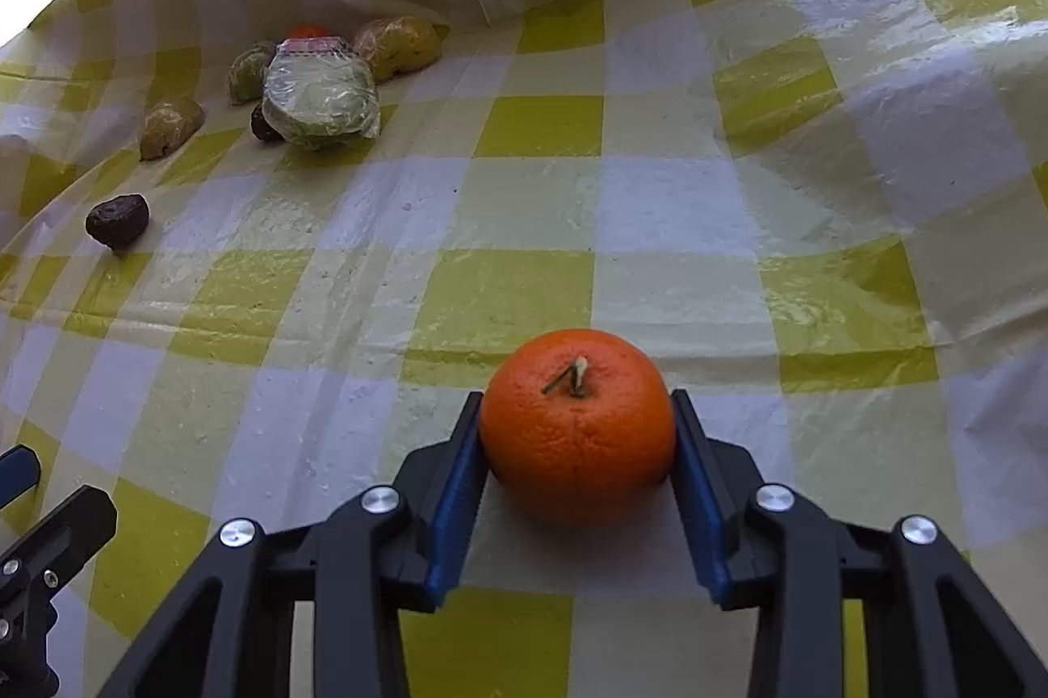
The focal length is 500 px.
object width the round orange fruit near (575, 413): 4.1 centimeters.
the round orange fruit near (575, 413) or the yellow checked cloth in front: The round orange fruit.
